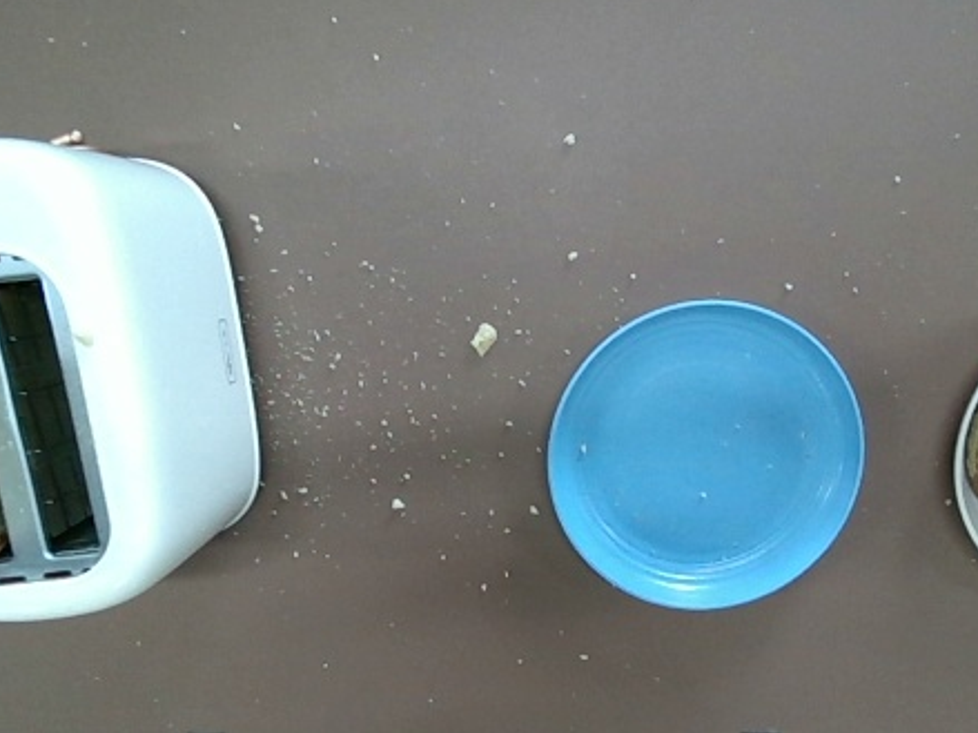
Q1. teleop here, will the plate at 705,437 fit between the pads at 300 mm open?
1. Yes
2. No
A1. 1

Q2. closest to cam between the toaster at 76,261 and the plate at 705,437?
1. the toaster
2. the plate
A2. 1

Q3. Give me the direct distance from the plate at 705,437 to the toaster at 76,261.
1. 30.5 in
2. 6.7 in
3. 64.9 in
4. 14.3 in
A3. 4

